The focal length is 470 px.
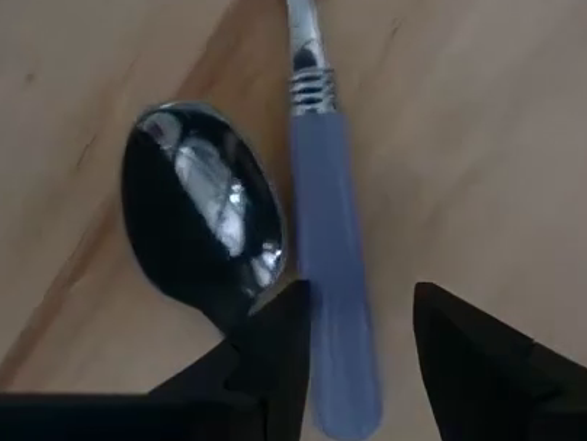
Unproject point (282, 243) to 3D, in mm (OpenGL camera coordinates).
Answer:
(-2, -5, -104)

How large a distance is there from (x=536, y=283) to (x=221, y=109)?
9.5cm

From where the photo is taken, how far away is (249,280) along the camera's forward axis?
103mm

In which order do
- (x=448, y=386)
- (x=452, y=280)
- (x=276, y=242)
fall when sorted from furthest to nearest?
(x=452, y=280) → (x=276, y=242) → (x=448, y=386)

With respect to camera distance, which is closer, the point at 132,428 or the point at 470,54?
the point at 132,428

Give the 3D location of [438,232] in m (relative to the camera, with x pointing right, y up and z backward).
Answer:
(0.037, -0.003, -0.120)

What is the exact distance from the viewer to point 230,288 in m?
0.103

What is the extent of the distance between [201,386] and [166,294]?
0.046 m

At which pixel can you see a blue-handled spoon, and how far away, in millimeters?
(326, 293), 110 millimeters

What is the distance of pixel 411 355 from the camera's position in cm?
12.6

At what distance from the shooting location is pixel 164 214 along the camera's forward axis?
9.8cm

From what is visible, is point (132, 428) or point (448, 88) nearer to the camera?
point (132, 428)

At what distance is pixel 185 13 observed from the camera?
10.4 centimetres

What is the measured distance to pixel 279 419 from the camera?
6.8 cm

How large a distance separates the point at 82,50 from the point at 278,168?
49mm

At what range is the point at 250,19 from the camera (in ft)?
0.345

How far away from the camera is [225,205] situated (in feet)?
0.321
